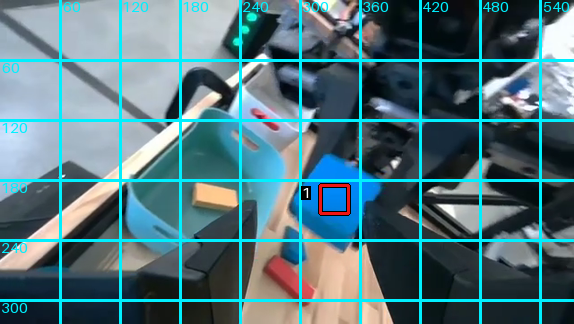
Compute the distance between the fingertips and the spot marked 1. 0.035 m
